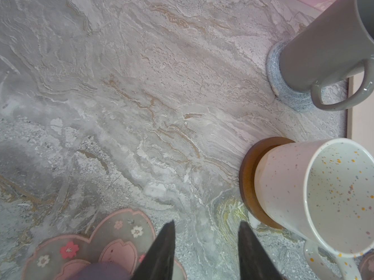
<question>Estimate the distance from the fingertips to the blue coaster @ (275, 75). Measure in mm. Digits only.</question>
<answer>239</answer>
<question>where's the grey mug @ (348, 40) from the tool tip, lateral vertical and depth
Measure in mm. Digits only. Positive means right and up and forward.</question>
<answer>+141, +73, +137</answer>
